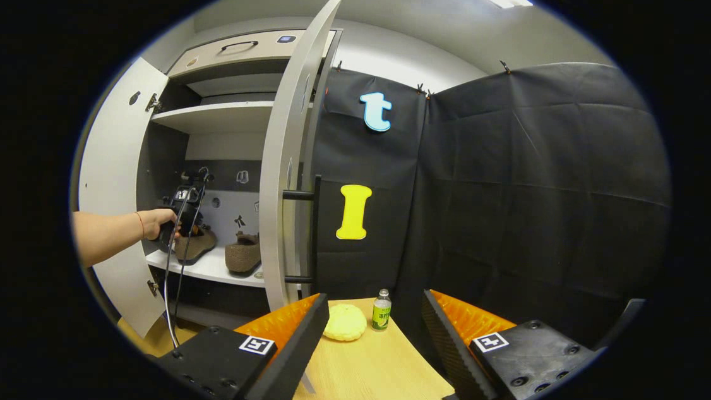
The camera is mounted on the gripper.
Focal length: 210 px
Of point (x=363, y=333) and point (x=372, y=113), the camera is closer to point (x=363, y=333).
In this image, the depth of point (x=223, y=195) is roughly 62.2 cm.
distance from point (x=201, y=229) to point (x=543, y=179) is roughly 116.1 cm
Measured from the camera, the farther of point (x=391, y=157) and point (x=543, y=179) is point (x=391, y=157).
Point (x=201, y=229) appears at a camera distance of 52.3 cm.
